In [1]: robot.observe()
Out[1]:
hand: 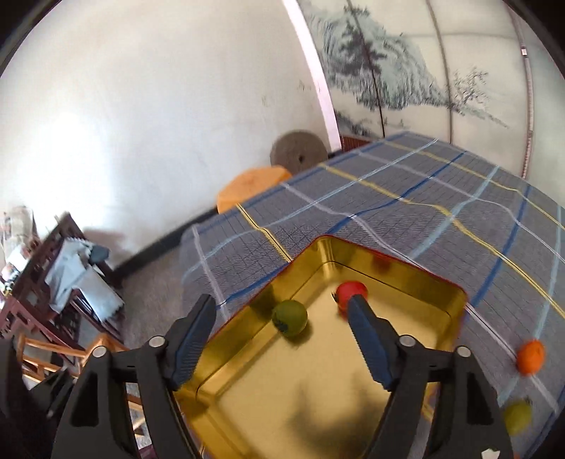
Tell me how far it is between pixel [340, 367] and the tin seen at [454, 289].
Around 12.7 centimetres
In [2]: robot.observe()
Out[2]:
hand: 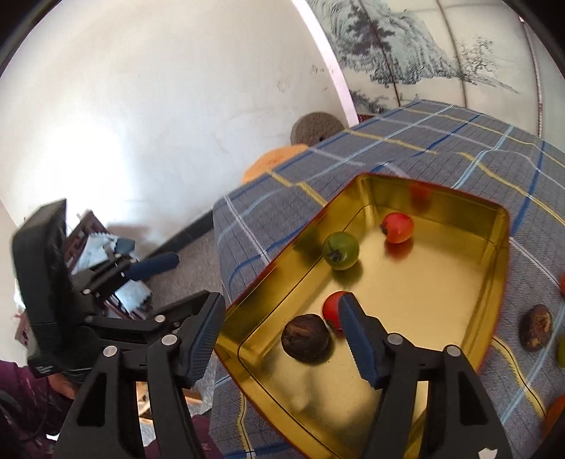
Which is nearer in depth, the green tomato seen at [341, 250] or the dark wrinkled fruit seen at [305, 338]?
The dark wrinkled fruit
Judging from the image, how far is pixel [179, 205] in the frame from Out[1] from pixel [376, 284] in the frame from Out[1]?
Around 158.0 centimetres
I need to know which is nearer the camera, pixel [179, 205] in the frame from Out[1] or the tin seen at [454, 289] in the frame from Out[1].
The tin seen at [454, 289] in the frame from Out[1]
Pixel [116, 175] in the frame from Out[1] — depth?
Around 116.3 centimetres
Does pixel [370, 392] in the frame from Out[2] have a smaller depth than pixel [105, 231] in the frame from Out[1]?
Yes
